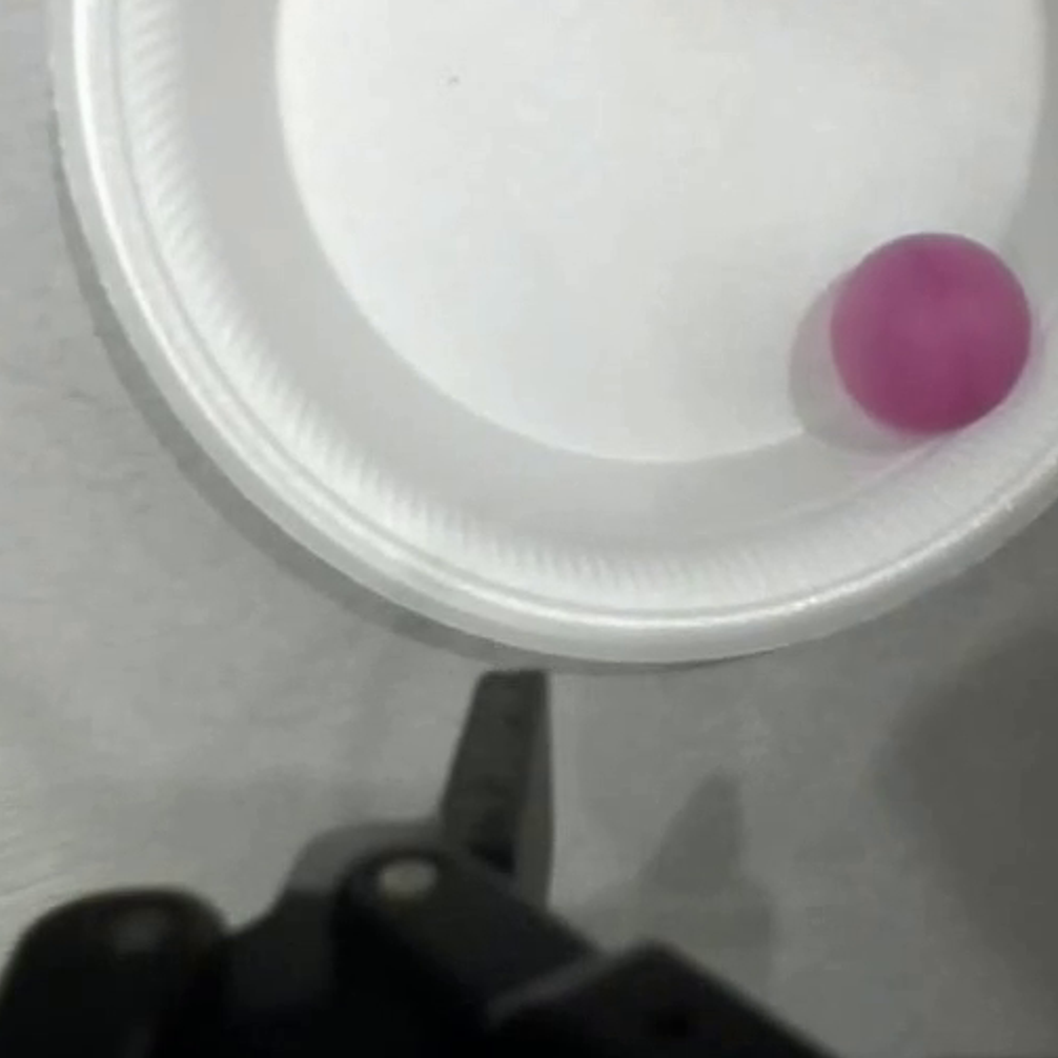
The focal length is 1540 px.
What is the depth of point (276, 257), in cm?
29.7
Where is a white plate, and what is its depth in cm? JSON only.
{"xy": [556, 38], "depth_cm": 30.4}
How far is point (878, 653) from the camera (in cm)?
35.7
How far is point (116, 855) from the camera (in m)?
0.33
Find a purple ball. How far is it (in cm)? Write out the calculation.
Pixel: (930, 312)
Endpoints: (831, 333), (1031, 333)
Size in pixels = 1031 − 831 = 200 px
Actual size ≈ 4.0 cm
Distance = focal length × actual size ÷ size in pixels = 1540 × 4.0 ÷ 200 = 30.8 cm
